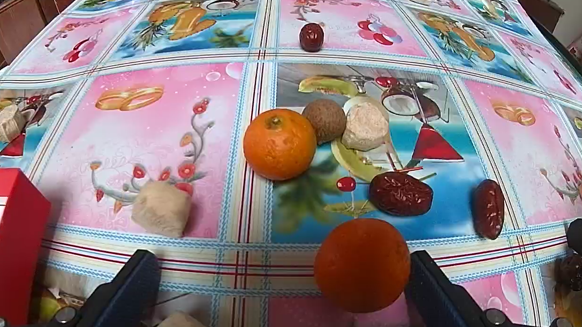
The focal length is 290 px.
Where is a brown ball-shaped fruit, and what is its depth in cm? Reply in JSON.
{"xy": [324, 120], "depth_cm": 13.5}
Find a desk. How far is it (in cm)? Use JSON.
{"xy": [170, 117], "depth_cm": 15.9}
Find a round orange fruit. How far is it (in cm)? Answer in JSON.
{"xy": [361, 264], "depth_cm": 8.4}
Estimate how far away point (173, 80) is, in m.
0.179
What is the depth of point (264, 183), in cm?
13.4
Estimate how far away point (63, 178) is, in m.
0.134
